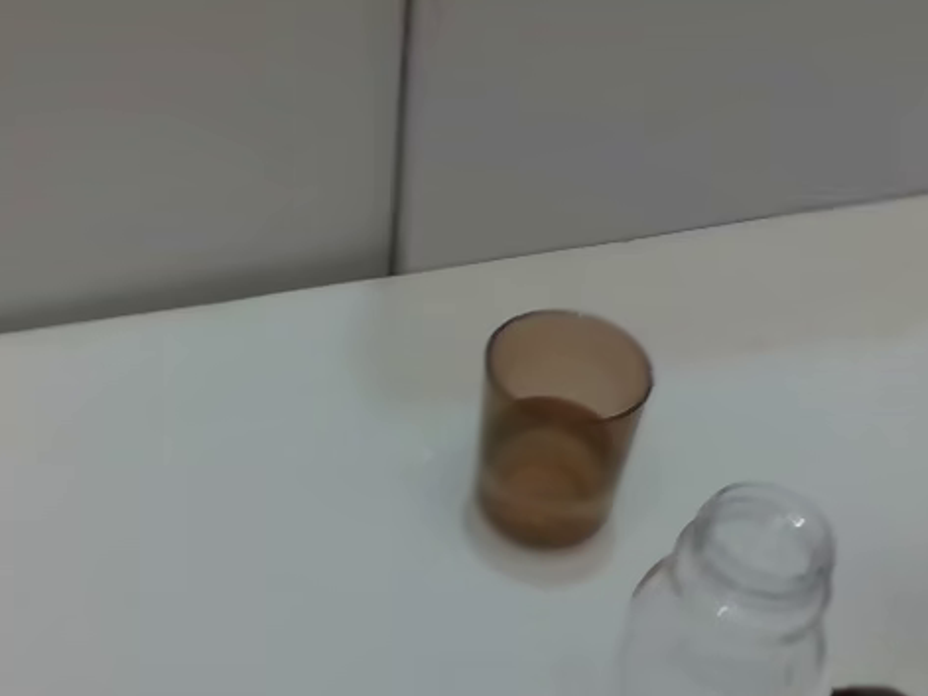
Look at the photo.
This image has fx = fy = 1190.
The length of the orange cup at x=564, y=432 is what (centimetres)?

10.0 centimetres

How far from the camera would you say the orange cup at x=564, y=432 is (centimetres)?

45.9 centimetres

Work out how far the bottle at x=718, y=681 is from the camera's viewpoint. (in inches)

13.9 inches

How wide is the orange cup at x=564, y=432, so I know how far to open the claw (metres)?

0.060 metres

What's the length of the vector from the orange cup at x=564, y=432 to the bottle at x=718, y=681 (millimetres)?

132 millimetres

